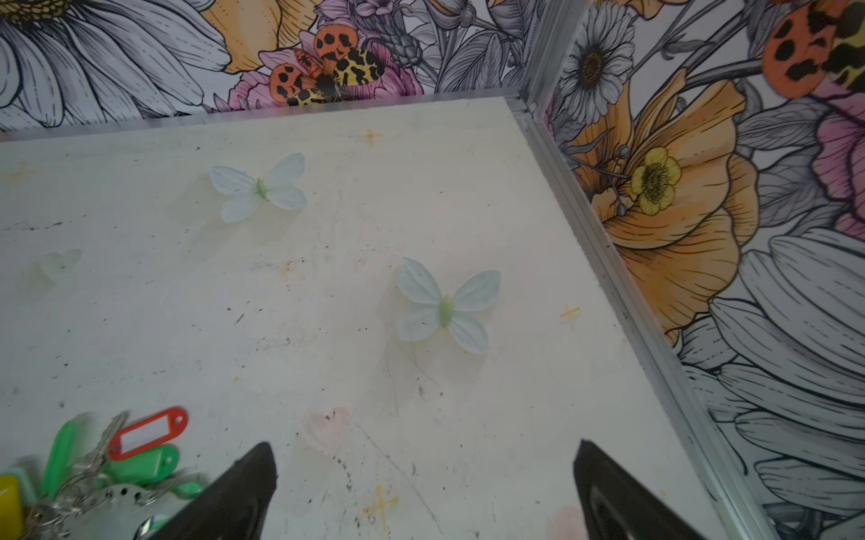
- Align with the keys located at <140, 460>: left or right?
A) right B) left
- B)
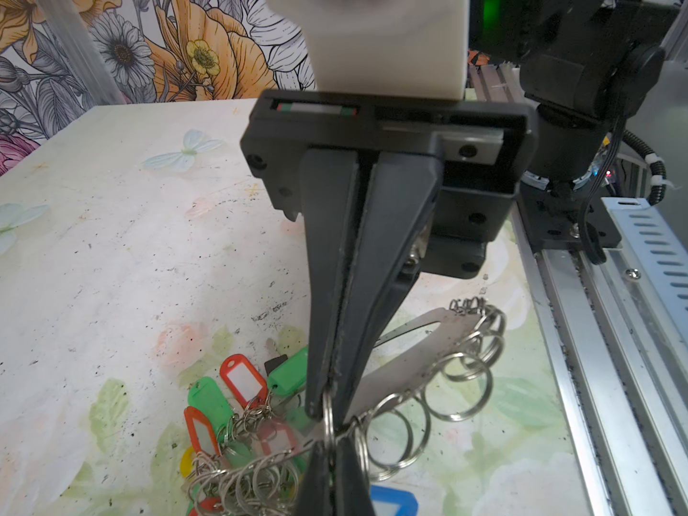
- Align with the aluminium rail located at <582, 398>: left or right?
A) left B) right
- B)
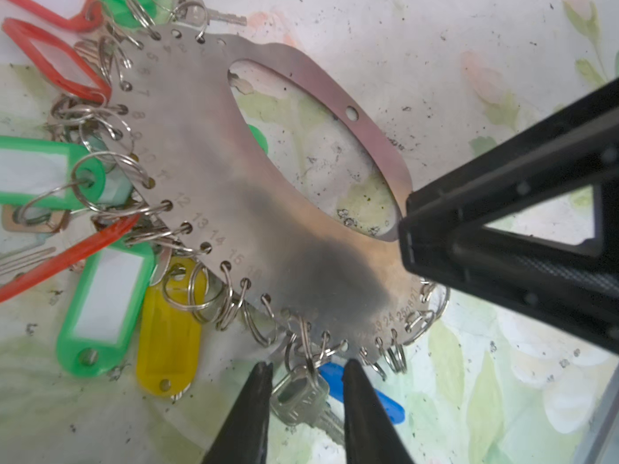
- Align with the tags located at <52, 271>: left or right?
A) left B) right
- A)
